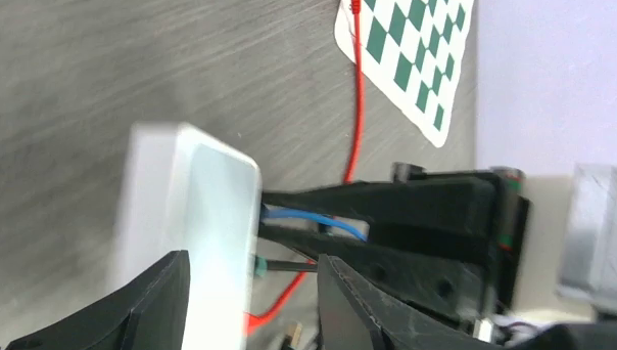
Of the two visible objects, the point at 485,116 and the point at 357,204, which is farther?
the point at 485,116

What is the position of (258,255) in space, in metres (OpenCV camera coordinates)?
(-0.039, 0.063, 0.340)

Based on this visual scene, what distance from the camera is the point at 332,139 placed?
16.37 inches

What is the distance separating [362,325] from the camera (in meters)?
0.08

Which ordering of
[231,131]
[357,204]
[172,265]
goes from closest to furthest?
[172,265]
[357,204]
[231,131]

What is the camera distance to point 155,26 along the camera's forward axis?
242 mm

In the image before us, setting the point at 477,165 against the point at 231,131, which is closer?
the point at 231,131

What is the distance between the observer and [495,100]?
822mm

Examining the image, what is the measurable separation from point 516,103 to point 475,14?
178mm

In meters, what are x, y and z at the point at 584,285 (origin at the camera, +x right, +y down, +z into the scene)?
(0.083, 0.033, 0.140)

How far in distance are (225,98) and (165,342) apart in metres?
0.21

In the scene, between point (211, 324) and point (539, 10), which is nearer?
point (211, 324)

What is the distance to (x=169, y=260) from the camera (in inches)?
4.82

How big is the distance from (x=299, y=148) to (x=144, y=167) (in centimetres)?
22.8

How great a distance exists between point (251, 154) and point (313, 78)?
0.10 meters

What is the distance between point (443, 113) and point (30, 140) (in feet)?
1.89

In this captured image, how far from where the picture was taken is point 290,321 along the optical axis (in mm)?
394

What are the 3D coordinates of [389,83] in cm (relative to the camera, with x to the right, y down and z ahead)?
(8.7, -9.9, 50.0)

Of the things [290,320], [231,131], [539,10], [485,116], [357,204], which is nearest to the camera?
[357,204]

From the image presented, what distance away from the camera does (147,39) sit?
239 millimetres

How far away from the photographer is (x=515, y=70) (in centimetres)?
78.5

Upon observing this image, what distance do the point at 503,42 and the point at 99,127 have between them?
725mm

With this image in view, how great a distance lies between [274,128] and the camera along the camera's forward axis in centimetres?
34.2
